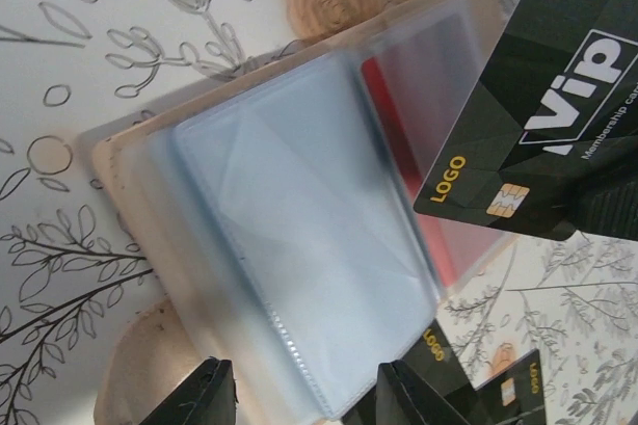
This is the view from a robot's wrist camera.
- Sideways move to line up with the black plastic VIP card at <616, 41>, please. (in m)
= right 0.069
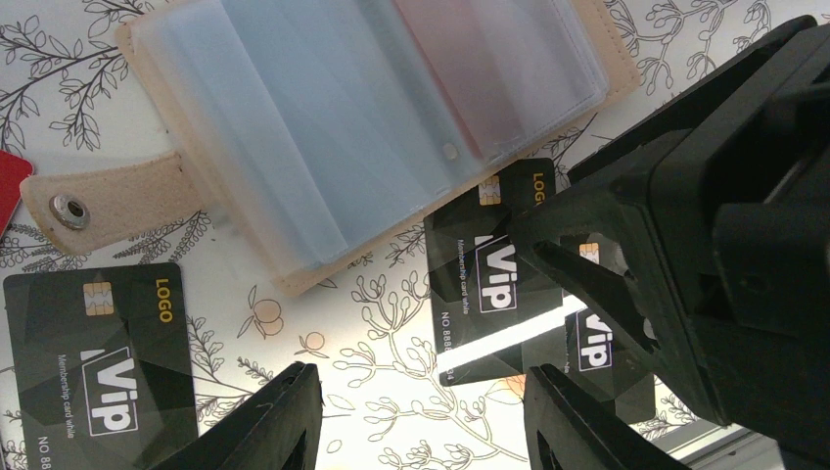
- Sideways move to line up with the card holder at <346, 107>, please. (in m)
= left 0.027
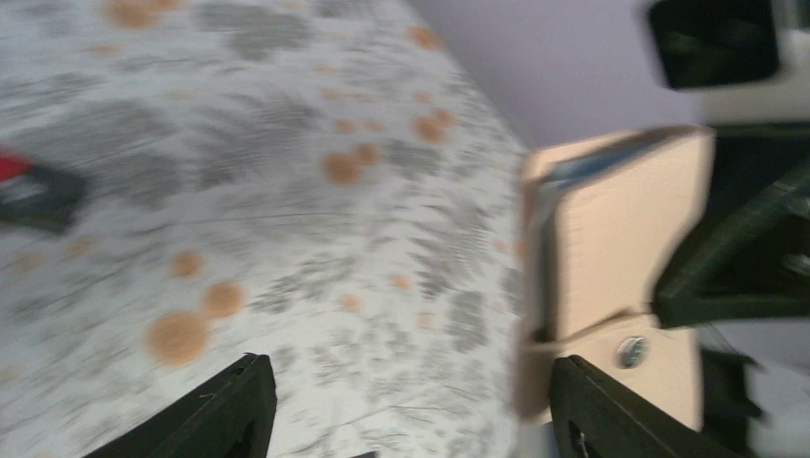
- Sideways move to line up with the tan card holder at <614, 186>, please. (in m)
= right 0.046
